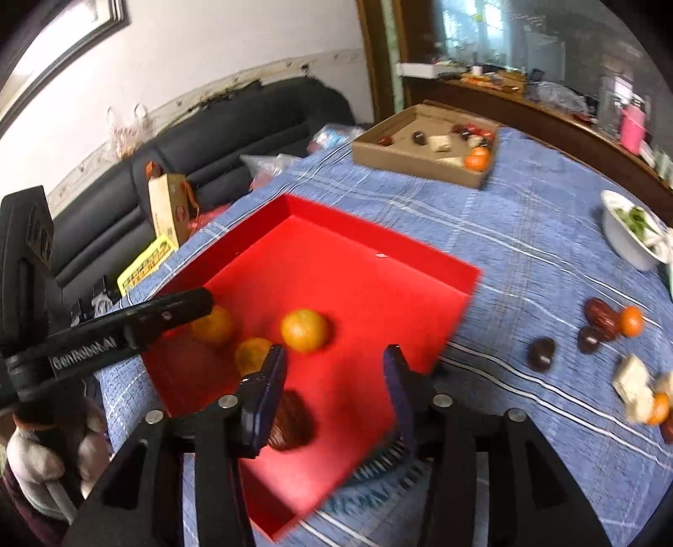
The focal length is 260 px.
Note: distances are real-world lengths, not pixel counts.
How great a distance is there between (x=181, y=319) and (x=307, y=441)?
110mm

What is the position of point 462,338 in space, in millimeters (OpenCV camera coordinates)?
(97, 42, 178)

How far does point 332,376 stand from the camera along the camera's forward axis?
6.93 inches

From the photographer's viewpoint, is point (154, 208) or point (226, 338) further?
point (154, 208)

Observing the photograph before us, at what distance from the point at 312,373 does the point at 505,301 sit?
17.3cm

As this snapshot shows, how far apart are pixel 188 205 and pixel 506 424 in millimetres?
1032

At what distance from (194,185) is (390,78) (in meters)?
1.102

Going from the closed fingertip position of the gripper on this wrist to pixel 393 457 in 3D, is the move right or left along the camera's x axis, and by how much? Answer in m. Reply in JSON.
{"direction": "right", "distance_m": 0.035}

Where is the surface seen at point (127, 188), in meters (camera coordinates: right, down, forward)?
(-0.819, -0.374, 0.722)

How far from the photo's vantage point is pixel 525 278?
0.201m

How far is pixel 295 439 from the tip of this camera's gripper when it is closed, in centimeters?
6.3

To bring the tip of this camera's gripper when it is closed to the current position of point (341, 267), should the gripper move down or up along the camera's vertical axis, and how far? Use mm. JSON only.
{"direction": "up", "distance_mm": 51}

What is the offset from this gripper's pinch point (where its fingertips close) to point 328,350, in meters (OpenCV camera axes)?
(-0.006, 0.014, 0.060)

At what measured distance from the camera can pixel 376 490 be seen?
4.75 inches

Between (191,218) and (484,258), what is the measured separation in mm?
946

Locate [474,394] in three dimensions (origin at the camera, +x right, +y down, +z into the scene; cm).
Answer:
(9.6, 7.7, 14.9)

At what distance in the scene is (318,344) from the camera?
175 millimetres

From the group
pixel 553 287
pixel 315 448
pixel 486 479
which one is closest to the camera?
pixel 486 479

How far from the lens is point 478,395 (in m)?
0.148

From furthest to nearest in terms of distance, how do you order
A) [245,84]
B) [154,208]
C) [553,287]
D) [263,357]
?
[245,84], [154,208], [553,287], [263,357]

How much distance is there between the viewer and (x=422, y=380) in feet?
0.297

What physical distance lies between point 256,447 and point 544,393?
196 mm

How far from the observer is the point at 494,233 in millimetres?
244

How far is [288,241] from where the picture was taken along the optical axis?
277mm

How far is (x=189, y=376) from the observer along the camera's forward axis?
7.34 inches

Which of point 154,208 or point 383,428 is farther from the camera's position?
point 154,208

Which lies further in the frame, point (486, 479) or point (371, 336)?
point (371, 336)
